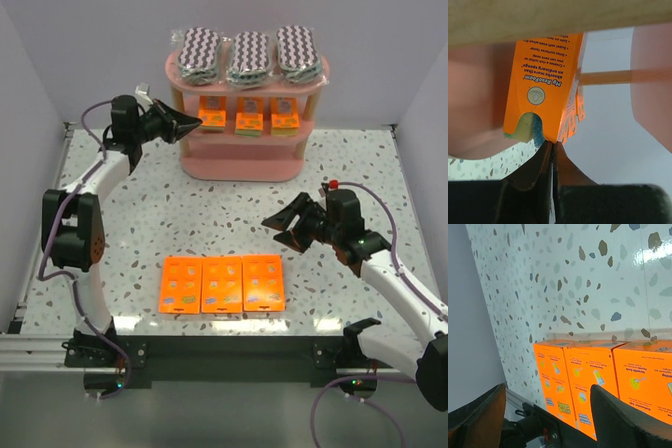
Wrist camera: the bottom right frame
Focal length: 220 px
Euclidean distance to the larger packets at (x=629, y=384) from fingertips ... 0.138 metres
